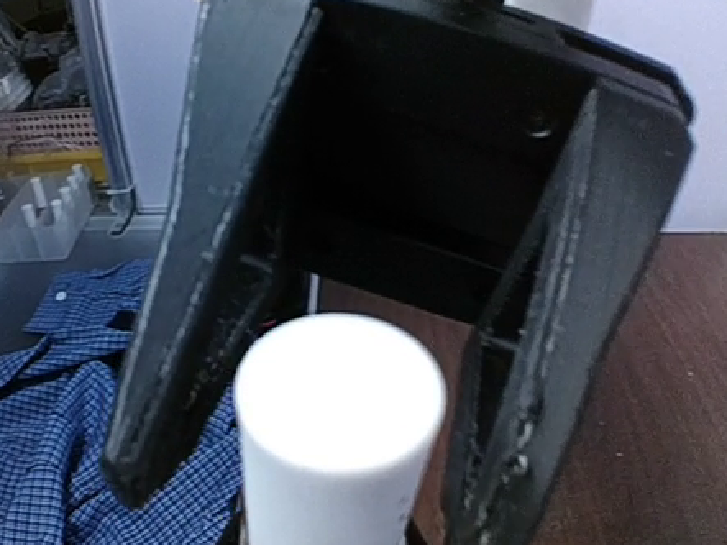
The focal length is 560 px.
### What's the camera depth reading for point column 655, row 386?
about 529 millimeters

### Which is farther away in this picture, point column 565, row 309 or point column 30, row 117?
point column 30, row 117

### Let me know whether point column 678, row 534 is farther from the camera than 600 millimeters.
nope

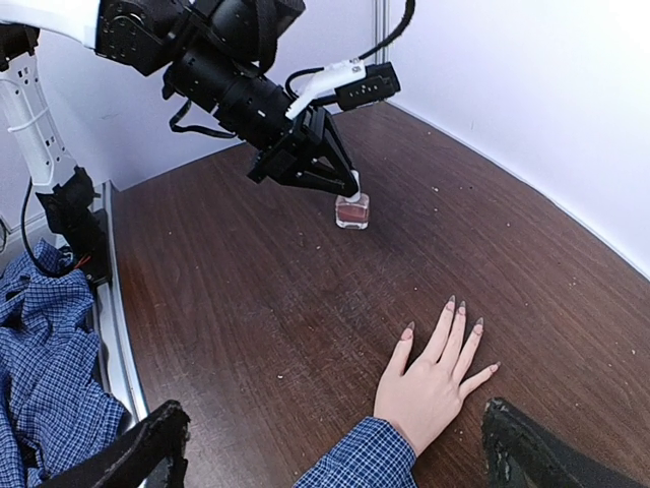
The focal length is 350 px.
### What's the camera depth reading for point column 616, row 187?
about 437 millimeters

### Which is farther away in this picture, point column 240, row 416 or point column 432, row 14?
point column 432, row 14

### Let me know whether point column 324, row 15 is farther from the camera than 500 millimeters.
yep

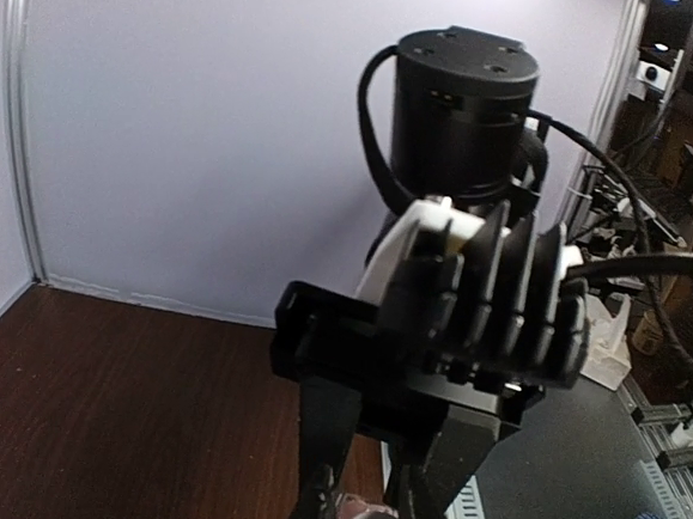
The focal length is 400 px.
### What's the camera depth reading for point column 326, row 202?
about 637 millimeters

### Which is farther away in this picture, point column 559, row 480 or point column 368, row 391?
point column 559, row 480

### Let me know whether point column 569, row 47 is farther from the camera than 220 millimeters.
yep

